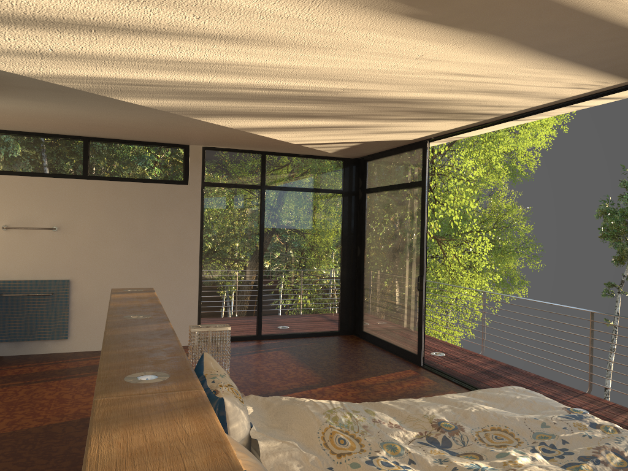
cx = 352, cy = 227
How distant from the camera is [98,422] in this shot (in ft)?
4.51

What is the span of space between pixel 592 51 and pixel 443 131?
9.42 feet

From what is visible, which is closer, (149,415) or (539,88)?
(149,415)

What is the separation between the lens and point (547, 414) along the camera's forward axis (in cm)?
270

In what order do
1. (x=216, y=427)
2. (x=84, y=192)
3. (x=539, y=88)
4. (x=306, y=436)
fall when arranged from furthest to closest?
(x=84, y=192) > (x=539, y=88) > (x=306, y=436) > (x=216, y=427)

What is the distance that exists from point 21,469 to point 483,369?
4296 mm

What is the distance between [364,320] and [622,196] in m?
17.5

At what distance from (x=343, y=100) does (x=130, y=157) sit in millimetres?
4412

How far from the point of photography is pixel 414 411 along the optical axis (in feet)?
8.55

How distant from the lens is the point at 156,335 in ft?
8.14

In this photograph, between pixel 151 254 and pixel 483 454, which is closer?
pixel 483 454

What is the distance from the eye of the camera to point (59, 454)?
3.46m

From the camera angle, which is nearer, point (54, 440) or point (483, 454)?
point (483, 454)

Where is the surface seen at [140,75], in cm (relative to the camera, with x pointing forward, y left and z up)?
(194, 76, 54)

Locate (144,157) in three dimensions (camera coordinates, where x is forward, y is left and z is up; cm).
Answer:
(656, 251, 84)

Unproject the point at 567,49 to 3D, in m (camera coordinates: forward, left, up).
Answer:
(2.32, -0.92, 0.76)

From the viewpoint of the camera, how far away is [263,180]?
7.15 meters

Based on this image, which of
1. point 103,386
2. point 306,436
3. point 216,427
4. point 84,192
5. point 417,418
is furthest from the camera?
point 84,192

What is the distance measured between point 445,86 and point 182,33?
165cm

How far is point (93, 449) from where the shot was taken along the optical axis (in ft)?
3.95

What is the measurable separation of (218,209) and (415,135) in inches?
114

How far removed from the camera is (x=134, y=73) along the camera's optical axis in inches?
74.9

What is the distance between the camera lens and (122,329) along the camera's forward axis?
260 centimetres
